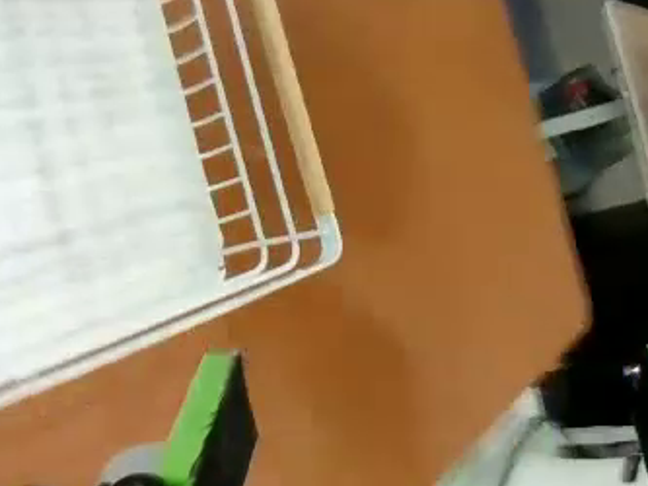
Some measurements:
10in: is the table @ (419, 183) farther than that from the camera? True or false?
true
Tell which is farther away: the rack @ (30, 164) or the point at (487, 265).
the point at (487, 265)
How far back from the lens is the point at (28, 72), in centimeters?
44.2cm
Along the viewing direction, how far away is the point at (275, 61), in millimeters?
436mm
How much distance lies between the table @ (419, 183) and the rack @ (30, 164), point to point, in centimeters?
45.0cm
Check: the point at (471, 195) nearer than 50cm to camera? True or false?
false
